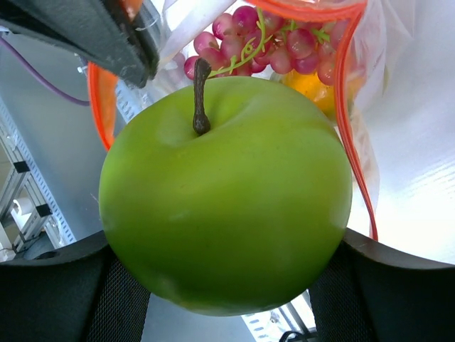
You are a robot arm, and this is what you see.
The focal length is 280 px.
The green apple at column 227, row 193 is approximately three inches in width.
